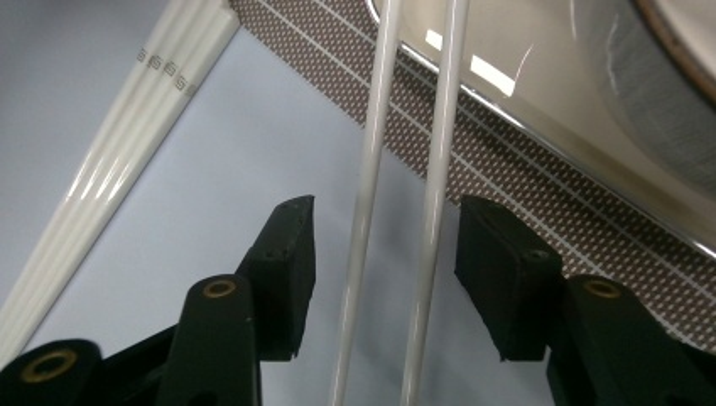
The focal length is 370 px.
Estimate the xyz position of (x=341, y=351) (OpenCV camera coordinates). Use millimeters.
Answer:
(-5, 50, 123)

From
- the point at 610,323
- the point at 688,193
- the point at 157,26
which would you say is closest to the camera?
the point at 610,323

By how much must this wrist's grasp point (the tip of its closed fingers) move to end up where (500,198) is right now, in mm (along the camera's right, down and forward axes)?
(36, -8, 3)

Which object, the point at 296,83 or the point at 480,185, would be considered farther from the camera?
the point at 296,83

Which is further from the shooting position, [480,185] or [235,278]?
[480,185]

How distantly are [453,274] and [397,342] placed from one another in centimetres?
3.0

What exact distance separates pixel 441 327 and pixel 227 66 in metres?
0.128

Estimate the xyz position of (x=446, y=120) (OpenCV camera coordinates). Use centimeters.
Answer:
(2.0, -1.8, 8.1)

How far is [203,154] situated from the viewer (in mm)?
149

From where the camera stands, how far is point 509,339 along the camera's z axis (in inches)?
2.84

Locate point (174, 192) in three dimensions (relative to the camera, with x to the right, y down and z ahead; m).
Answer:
(-0.076, -0.004, 0.153)

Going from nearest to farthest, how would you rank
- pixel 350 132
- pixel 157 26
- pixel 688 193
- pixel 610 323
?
pixel 610 323 < pixel 688 193 < pixel 350 132 < pixel 157 26

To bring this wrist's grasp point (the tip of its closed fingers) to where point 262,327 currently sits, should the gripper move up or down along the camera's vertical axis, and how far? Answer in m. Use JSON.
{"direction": "down", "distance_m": 0.019}

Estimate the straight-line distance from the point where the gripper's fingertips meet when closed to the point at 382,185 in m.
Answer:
0.019

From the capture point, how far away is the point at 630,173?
101 mm

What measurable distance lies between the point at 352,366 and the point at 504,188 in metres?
0.079

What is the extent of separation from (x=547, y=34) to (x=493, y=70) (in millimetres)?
18

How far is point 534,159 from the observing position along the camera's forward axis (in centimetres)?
11.2

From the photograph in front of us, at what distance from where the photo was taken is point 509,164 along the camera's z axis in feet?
0.376

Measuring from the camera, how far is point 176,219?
15.3 centimetres

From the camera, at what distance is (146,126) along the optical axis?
0.497 feet

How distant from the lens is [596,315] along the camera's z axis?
0.060 metres

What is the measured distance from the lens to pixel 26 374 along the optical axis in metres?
0.052

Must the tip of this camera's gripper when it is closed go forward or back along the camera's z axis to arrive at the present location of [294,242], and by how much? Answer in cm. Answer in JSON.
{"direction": "back", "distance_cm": 3.6}

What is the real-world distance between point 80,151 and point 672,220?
0.228 meters

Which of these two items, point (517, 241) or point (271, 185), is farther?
point (271, 185)
